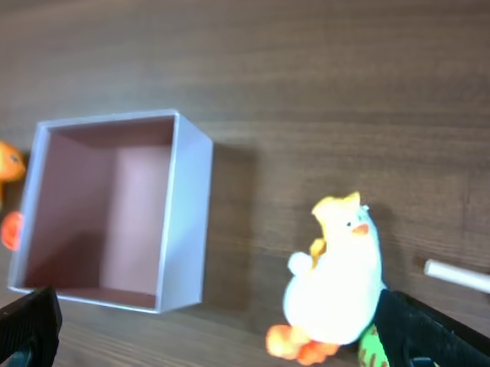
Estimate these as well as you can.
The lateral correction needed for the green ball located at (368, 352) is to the right.
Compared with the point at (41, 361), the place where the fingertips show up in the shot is higher.
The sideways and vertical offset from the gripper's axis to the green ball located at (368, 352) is 116 millimetres to the right and 170 millimetres down.
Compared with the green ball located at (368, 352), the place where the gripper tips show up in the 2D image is higher.
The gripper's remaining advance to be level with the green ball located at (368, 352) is 118 millimetres.
